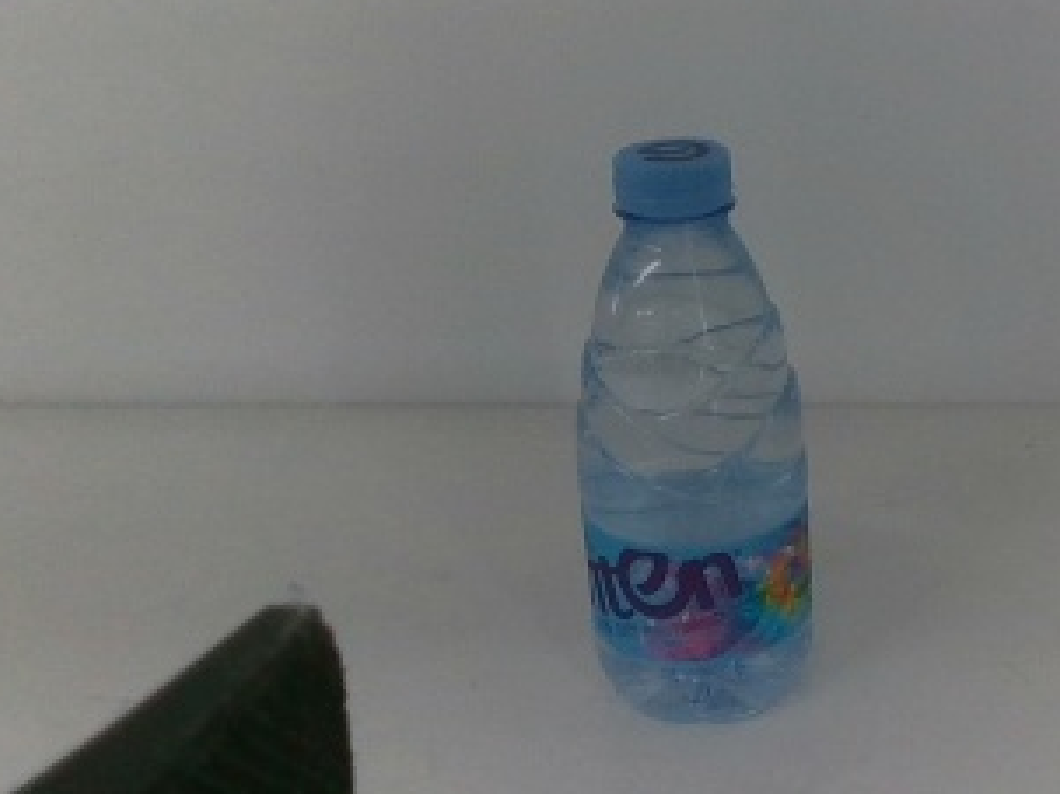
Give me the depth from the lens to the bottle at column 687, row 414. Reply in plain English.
From the viewpoint of this photo, the bottle at column 687, row 414 is 425 mm away.
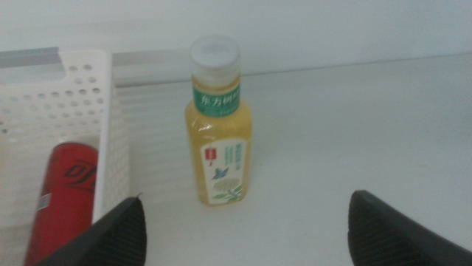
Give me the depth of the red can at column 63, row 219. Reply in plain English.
From the viewpoint of this photo, the red can at column 63, row 219 is 304 mm away.
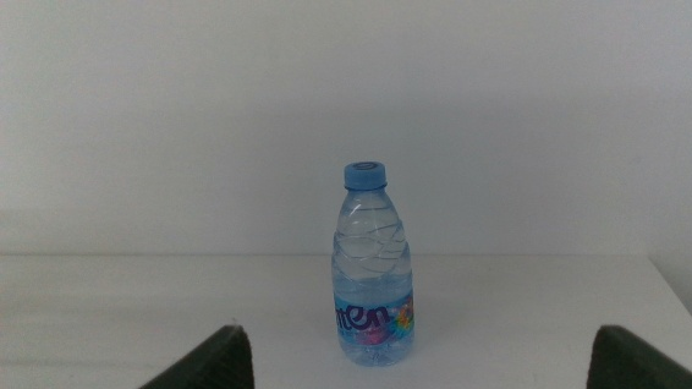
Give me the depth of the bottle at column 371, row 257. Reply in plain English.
From the viewpoint of this photo, the bottle at column 371, row 257 is 424 mm away.
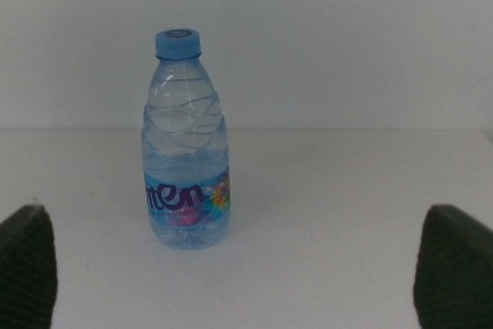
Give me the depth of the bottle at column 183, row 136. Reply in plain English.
From the viewpoint of this photo, the bottle at column 183, row 136 is 425 mm away.
